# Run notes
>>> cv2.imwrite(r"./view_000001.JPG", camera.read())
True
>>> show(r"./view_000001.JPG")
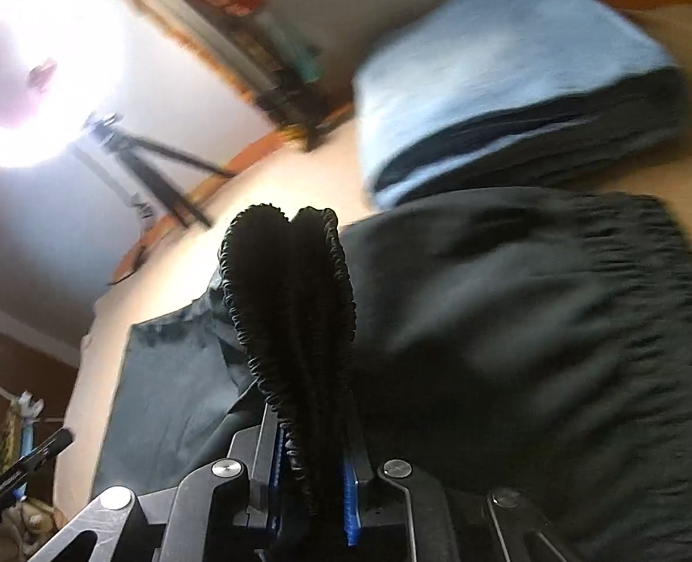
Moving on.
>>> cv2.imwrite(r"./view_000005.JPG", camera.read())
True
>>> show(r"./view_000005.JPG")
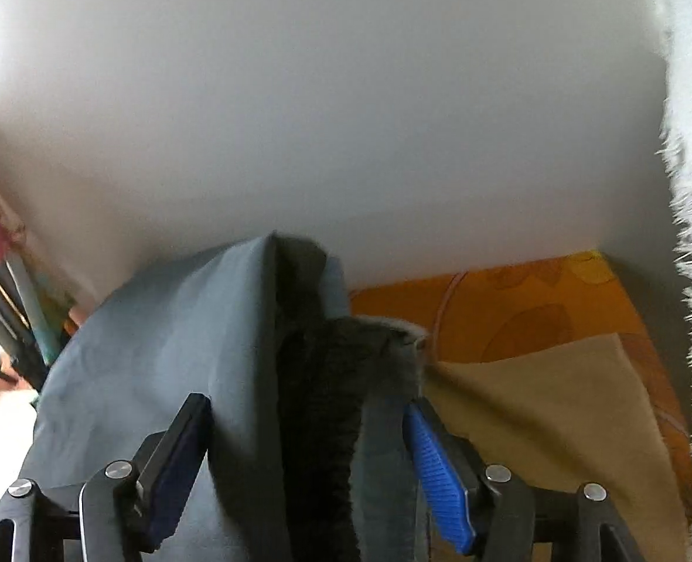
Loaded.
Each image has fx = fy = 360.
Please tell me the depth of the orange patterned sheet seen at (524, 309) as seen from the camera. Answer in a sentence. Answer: I'd say 23.0 cm.
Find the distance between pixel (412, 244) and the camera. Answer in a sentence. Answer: I'd estimate 22.0 cm.
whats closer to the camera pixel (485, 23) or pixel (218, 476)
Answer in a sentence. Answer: Pixel (218, 476) is nearer the lens.
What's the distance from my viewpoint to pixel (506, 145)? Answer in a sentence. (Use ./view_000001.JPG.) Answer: Its depth is about 17.4 cm.
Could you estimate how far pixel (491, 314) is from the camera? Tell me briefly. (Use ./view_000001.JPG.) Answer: Roughly 12.8 cm from the viewpoint.
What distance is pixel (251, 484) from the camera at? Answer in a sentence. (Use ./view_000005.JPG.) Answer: I'd estimate 9.1 cm.
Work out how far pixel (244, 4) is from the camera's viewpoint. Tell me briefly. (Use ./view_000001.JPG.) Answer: Estimated at 26.8 cm.
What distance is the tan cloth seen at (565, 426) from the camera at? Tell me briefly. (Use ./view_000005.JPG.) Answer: Close to 16.0 cm.
